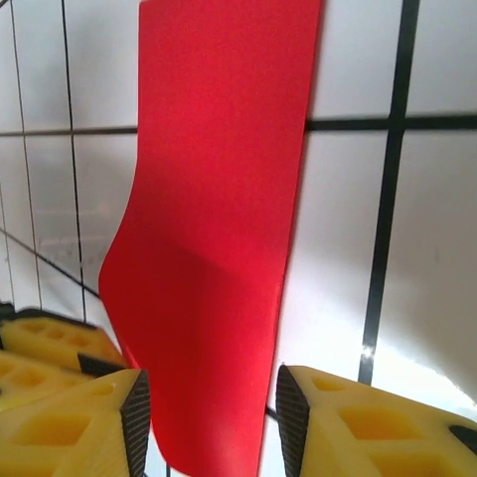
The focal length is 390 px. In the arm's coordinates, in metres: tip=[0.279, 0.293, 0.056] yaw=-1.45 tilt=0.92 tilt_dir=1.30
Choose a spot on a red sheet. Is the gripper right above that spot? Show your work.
Red sheet: pixel (193, 270)
Going straight down, the gripper lands at: (323, 339)
Gap right in the image ≈ -0.063 m
Gap up in the image ≈ 0.012 m
Image right, in the arm's axes = (cos(yaw), sin(yaw)) = (cos(-1.45), sin(-1.45)) = (0.121, -0.993)
Image up, in the arm's axes = (-sin(yaw), cos(yaw)) = (0.993, 0.121)
Move = gap right * image right + gap up * image up = -0.063 * (0.121, -0.993) + 0.012 * (0.993, 0.121) = (0.004, 0.064) m
Goal = tip + move = (0.279, 0.293) + (0.004, 0.064) = (0.283, 0.357) m
Distance to move = sqrt(0.004^2 + 0.064^2) = 0.064 m
Lined up (within 0.02 m)? 0.064 >= 0.02, so no
